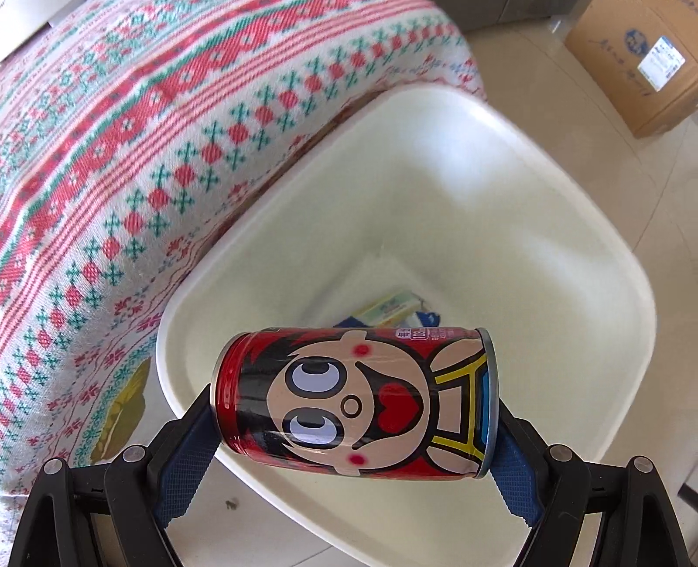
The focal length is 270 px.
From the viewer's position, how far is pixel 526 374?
24.7cm

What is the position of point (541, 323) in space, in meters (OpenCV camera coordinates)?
(0.167, 0.026, 0.244)

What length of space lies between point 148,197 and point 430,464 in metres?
0.119

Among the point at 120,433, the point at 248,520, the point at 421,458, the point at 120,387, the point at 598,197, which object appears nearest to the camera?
the point at 421,458

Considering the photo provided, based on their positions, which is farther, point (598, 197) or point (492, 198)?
point (598, 197)

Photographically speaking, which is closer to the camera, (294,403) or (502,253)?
(294,403)

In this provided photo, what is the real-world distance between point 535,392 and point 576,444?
83 mm

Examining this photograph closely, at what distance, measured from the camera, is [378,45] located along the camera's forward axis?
0.100 metres

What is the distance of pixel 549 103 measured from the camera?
474mm

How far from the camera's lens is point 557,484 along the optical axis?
0.183 feet

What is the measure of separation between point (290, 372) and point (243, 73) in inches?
4.12

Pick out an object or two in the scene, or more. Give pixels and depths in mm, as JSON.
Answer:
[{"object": "white bin", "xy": [545, 244], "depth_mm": 184}, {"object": "red cartoon can", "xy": [356, 399], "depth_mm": 87}]

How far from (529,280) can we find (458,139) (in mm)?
126

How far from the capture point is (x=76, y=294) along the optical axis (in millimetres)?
77

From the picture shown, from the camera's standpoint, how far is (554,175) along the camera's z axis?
0.476ft

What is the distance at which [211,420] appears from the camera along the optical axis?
3.76 inches

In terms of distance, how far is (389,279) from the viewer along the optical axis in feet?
1.160

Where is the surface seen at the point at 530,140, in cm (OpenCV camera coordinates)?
(10.3, -8.7, 14.7)
